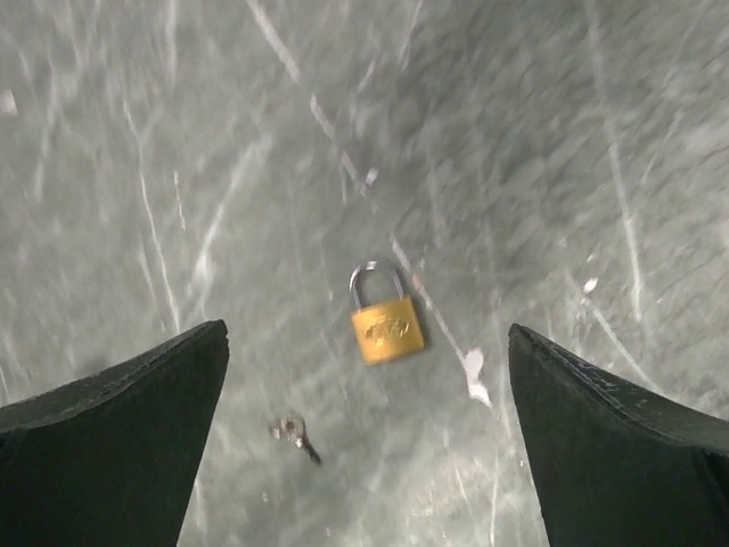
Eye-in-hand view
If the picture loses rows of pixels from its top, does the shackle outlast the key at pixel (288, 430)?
no
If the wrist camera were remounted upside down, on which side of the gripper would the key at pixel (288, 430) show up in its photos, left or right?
right
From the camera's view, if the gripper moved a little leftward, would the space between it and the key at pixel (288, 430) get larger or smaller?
smaller
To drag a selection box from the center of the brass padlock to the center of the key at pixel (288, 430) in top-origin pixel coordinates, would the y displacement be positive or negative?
positive
